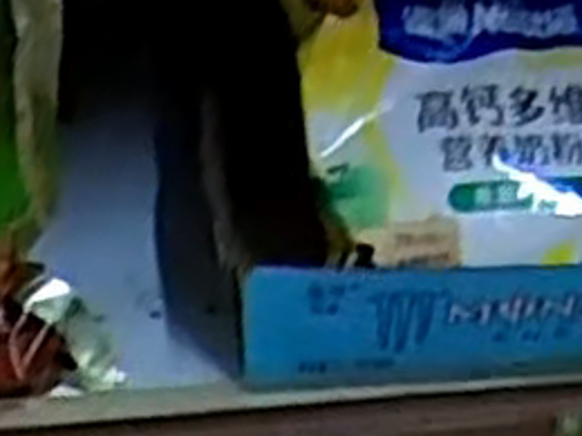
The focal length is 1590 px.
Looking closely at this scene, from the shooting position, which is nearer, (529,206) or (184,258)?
(529,206)

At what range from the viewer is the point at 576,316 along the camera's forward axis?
1.937ft

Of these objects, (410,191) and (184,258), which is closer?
(410,191)

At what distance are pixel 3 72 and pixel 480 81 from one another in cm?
18.6

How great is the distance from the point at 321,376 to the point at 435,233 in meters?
0.070

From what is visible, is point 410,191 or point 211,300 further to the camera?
point 211,300

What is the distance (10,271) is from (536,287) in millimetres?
189

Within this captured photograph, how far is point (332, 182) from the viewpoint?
1.930ft

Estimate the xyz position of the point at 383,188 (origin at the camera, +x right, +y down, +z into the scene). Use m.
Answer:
(0.034, -0.011, 0.584)

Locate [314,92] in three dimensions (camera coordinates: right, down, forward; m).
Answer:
(0.009, -0.047, 0.594)

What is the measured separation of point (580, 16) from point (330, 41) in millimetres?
103

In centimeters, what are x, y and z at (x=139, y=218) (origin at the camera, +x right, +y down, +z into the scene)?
(-6.1, 0.0, 65.1)

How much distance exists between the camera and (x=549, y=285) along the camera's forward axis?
58.0 cm

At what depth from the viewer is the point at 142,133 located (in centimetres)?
65.9

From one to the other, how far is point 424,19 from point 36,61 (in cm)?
16.1

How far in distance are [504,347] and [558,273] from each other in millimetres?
39

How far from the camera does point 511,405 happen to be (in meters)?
0.610

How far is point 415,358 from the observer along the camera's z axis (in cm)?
59.5

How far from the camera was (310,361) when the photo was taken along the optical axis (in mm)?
593

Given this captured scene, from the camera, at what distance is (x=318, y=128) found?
59.2 centimetres

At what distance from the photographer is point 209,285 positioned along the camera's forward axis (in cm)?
64.9
